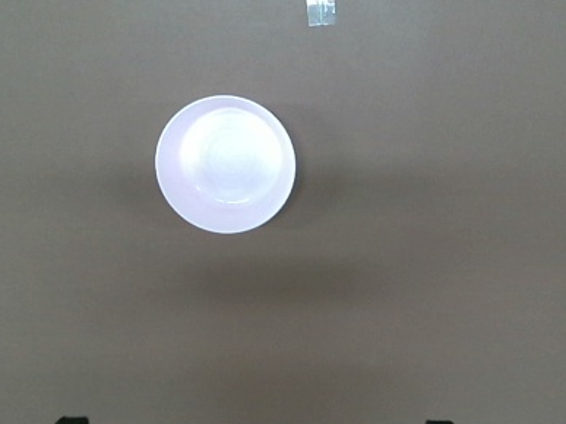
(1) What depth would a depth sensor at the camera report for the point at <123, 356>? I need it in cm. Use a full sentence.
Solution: In this image, the depth of the point at <123, 356> is roughly 57.5 centimeters.
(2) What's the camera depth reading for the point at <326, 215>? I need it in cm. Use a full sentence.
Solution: Seen from the camera, the point at <326, 215> lies at a depth of 53.6 centimeters.
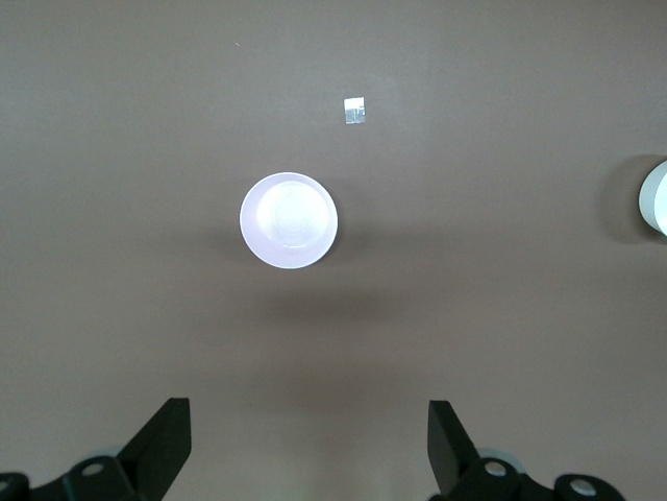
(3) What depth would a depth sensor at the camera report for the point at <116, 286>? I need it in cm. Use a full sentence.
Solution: In this image, the depth of the point at <116, 286> is roughly 55.6 centimeters.
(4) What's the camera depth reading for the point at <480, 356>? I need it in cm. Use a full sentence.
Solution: Seen from the camera, the point at <480, 356> lies at a depth of 57.8 centimeters.
